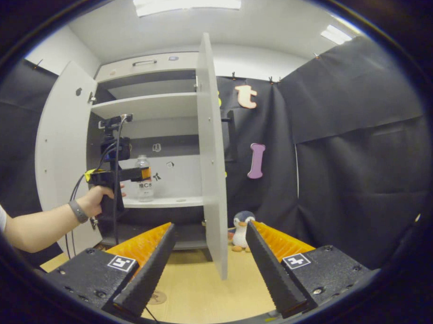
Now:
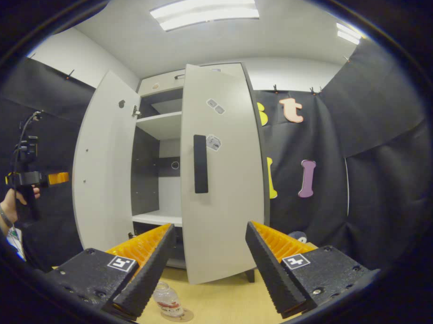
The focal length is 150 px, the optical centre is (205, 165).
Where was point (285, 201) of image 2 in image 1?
[234, 181]
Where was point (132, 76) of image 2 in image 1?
[93, 62]
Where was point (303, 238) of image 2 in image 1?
[251, 217]
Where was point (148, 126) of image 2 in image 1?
[104, 111]
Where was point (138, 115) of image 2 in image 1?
[93, 101]
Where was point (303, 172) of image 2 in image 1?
[252, 154]
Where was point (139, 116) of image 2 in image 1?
[94, 102]
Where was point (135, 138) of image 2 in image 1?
[90, 124]
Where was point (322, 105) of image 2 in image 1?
[278, 94]
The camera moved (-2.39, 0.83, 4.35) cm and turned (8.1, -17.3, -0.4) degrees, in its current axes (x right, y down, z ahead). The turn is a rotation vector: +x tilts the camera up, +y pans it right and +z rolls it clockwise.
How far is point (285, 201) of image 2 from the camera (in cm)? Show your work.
In image 1: (234, 181)
Lens distortion: too large to triangulate
Depth ≈ 92.7 cm
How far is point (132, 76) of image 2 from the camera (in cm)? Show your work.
In image 1: (93, 62)
Lens distortion: too large to triangulate
Depth ≈ 153.8 cm
